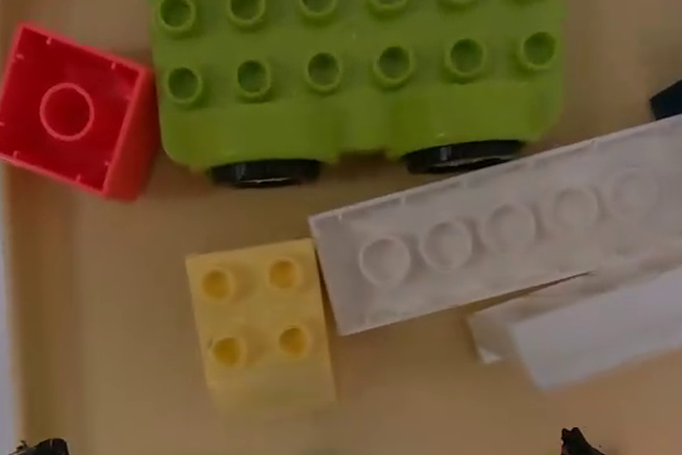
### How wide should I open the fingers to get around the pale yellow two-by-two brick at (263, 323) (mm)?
~32 mm

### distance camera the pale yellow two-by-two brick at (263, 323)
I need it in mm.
~120 mm

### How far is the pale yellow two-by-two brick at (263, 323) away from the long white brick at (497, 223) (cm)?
~6.5 cm

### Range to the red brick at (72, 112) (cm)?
~12.4 cm

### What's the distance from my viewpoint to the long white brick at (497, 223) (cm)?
~12.6 cm

